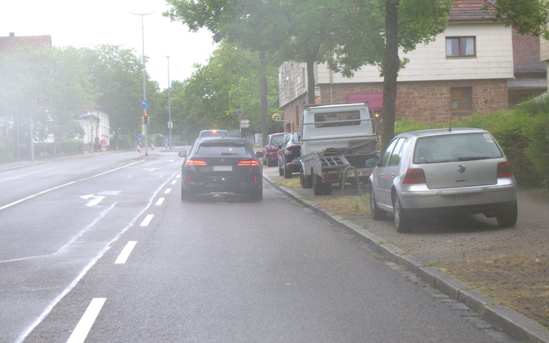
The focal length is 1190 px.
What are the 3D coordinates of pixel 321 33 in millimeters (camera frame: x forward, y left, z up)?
(32735, -1314, 3809)

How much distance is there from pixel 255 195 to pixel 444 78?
109ft

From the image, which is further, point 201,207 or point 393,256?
point 201,207

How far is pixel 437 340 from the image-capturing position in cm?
886

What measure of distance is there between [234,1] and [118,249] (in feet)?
64.8

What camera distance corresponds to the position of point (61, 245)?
1653cm

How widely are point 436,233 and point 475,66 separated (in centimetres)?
4335

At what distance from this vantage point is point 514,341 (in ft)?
29.3

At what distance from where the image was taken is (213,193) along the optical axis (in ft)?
90.2

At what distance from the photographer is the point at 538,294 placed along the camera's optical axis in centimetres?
1055

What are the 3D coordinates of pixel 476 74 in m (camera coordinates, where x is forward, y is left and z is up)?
(59.04, -10.04, 4.81)

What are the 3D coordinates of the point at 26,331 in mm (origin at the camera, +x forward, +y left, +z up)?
(9189, 1925, -1235)

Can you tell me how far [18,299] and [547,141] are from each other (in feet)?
46.5

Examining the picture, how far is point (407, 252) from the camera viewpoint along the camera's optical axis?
1469 centimetres

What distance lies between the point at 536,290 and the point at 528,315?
1.61m

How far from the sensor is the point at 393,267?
13.6 meters

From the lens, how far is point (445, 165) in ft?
53.6

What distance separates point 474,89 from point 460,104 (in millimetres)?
1098

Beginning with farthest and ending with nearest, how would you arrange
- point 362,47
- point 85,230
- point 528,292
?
1. point 362,47
2. point 85,230
3. point 528,292

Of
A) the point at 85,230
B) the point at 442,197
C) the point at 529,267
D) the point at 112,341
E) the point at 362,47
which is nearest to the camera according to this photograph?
the point at 112,341

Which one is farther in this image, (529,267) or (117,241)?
(117,241)

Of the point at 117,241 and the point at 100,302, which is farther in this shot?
the point at 117,241

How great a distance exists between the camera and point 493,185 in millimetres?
16351
